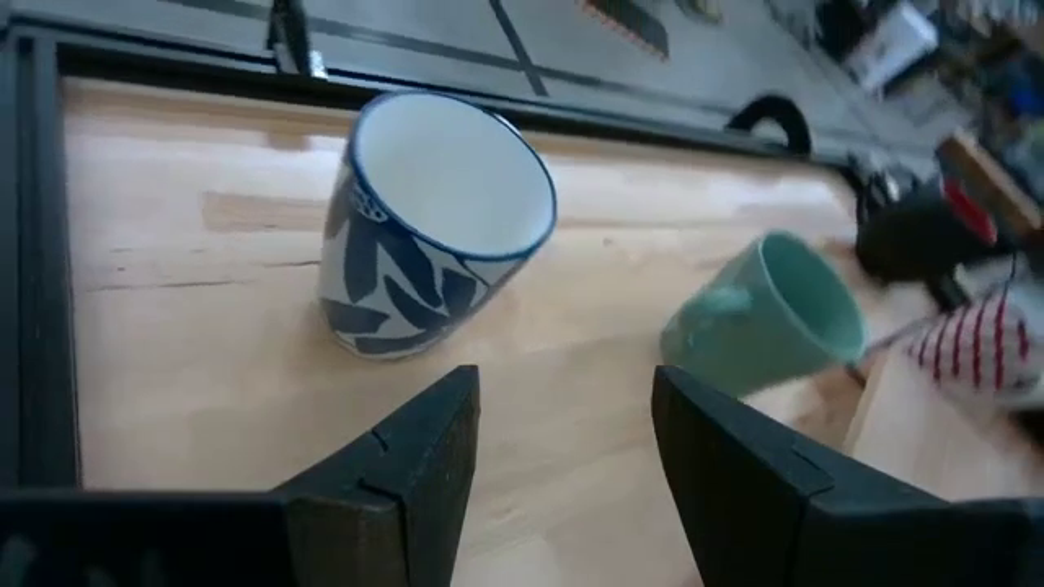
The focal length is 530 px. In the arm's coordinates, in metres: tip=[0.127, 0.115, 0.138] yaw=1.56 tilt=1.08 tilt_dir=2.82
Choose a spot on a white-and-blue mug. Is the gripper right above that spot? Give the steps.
White-and-blue mug: pixel (441, 214)
Spot straight below the gripper: (366, 541)
Offset right in the image ≈ -0.005 m (as if seen from straight overhead; perspective puts the point's pixel right of the landing spot)
Offset up in the image ≈ 0.135 m
Image right, in the arm's axes = (cos(yaw), sin(yaw)) = (cos(1.56), sin(1.56)) = (0.011, 1.000)
Image up, in the arm's axes = (-sin(yaw), cos(yaw)) = (-1.000, 0.011)
Move = offset right × image right + offset up × image up = -0.005 × (0.011, 1.000) + 0.135 × (-1.000, 0.011) = (-0.135, -0.004) m
New position = tip + move = (0.127, 0.115) + (-0.135, -0.004) = (-0.008, 0.111) m
Length of the move = √((-0.135)² + (-0.004)²) = 0.135 m
Lined up (within 0.02 m)? 0.135 ≥ 0.02, so no
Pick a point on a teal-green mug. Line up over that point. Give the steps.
Teal-green mug: pixel (767, 326)
Spot straight below the gripper: (366, 541)
Offset right in the image ≈ 0.180 m
Offset up in the image ≈ 0.114 m
Image right, in the arm's axes = (cos(yaw), sin(yaw)) = (cos(1.56), sin(1.56)) = (0.011, 1.000)
Image up, in the arm's axes = (-sin(yaw), cos(yaw)) = (-1.000, 0.011)
Move = offset right × image right + offset up × image up = 0.180 × (0.011, 1.000) + 0.114 × (-1.000, 0.011) = (-0.112, 0.181) m
New position = tip + move = (0.127, 0.115) + (-0.112, 0.181) = (0.015, 0.296) m
Length of the move = √((-0.112)² + 0.181²) = 0.213 m
Already lined up (within 0.02 m)? 0.213 ≥ 0.02, so no
